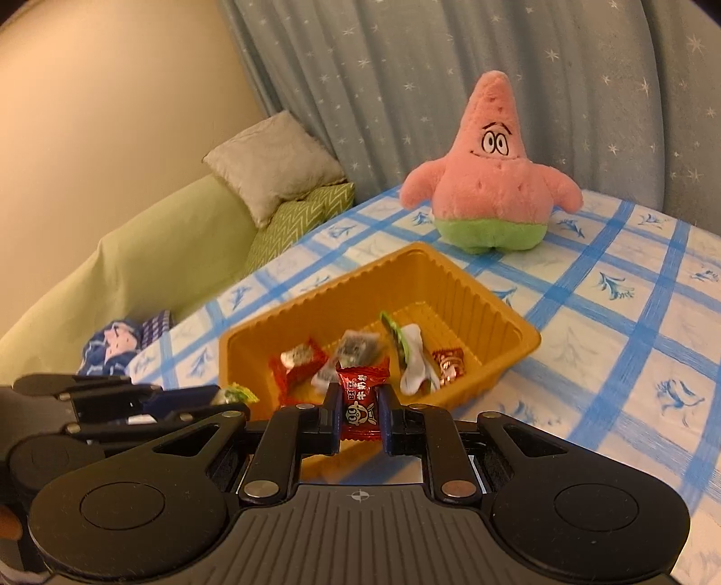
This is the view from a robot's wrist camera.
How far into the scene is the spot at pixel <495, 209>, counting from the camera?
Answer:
Roughly 14.4 in
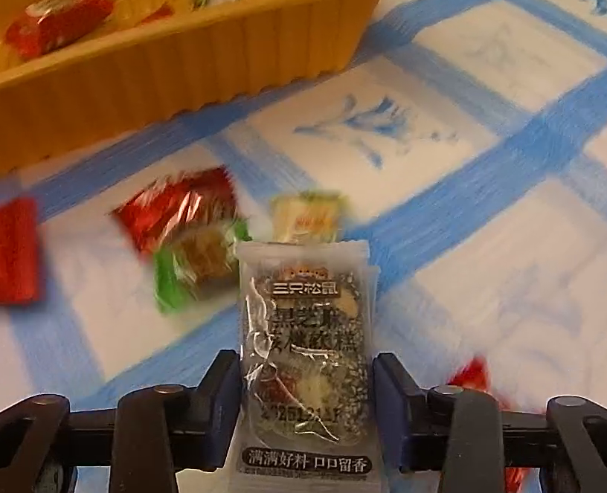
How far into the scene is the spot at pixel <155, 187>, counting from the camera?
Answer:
Roughly 8.6 in
